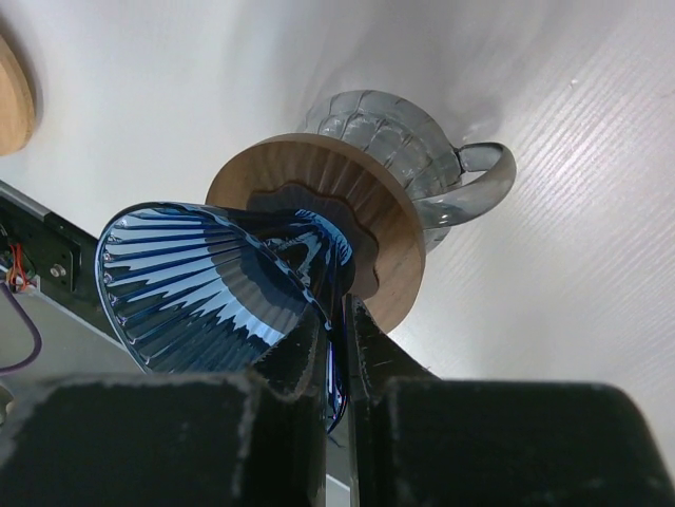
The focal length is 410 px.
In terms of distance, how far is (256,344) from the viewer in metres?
0.186

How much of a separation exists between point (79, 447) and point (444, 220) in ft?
0.555

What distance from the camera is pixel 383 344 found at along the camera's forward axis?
0.316 feet

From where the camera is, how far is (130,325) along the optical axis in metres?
0.157

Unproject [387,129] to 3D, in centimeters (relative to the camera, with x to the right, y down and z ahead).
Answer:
(2.5, -7.0, 22.6)

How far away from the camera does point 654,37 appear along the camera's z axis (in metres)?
0.183

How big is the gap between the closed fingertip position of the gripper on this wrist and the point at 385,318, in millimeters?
34

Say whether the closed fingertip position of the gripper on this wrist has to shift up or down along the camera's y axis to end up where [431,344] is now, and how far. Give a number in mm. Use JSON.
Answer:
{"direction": "down", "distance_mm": 51}

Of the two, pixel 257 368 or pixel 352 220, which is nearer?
pixel 257 368

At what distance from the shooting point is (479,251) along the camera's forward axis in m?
0.264

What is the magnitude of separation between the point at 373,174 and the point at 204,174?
0.190 m

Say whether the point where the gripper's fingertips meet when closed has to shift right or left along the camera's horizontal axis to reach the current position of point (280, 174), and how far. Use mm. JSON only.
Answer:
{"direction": "left", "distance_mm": 23}

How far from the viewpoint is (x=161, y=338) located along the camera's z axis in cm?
16.5

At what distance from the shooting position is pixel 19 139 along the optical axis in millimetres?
319

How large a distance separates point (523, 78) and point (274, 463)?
0.223 m

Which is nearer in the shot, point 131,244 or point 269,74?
point 131,244

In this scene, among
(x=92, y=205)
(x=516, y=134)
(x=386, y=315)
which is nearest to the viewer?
(x=386, y=315)

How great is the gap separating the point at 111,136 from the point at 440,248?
10.33 inches

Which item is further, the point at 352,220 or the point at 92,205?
the point at 92,205

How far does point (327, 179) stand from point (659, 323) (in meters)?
0.229

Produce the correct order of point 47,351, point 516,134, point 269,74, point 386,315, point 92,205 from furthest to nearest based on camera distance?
point 47,351 > point 92,205 > point 269,74 > point 516,134 > point 386,315

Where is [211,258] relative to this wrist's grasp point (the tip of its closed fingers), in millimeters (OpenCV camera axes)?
(-52, -16, 19)

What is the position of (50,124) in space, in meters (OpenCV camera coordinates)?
(-0.237, -0.107, 0.331)

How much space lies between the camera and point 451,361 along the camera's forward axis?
0.318 metres

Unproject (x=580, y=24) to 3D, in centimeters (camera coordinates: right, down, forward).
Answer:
(11.0, -10.7, 18.9)

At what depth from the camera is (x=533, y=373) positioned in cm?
29.8

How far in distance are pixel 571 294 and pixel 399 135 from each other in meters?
0.148
